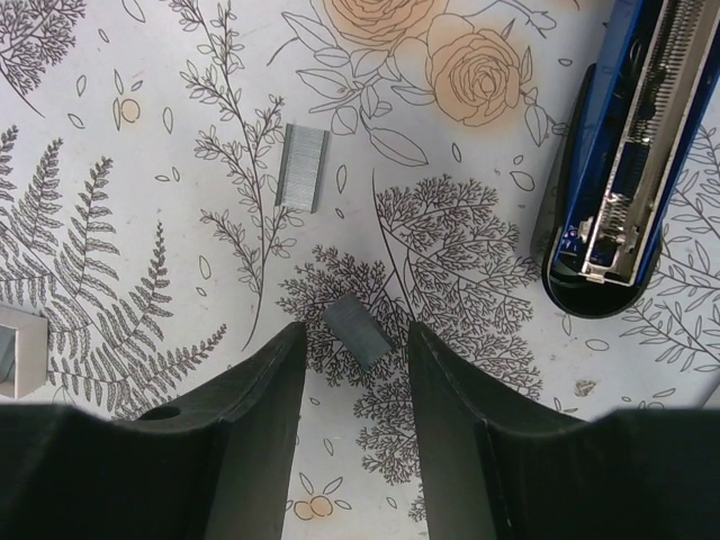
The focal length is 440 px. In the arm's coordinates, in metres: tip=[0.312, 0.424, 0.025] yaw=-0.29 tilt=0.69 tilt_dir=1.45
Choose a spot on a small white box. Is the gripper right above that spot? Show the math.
Small white box: pixel (26, 376)
Spot straight below the gripper: (358, 327)
Error right in the picture ≈ -0.129 m
Error up in the picture ≈ -0.024 m
Picture right, in the arm's axes = (cos(yaw), sin(yaw)) = (cos(-0.29), sin(-0.29)) = (0.958, -0.286)
Picture up, in the arm's axes = (-sin(yaw), cos(yaw)) = (0.286, 0.958)
Move = error right · picture right + error up · picture up = -0.129 · (0.958, -0.286) + (-0.024) · (0.286, 0.958) = (-0.130, 0.014) m
Target = tip + move = (0.312, 0.424) + (-0.130, 0.014) = (0.182, 0.438) m
Distance to move = √((-0.130)² + 0.014²) = 0.131 m
Lined up (within 0.02 m)? 0.131 ≥ 0.02, so no
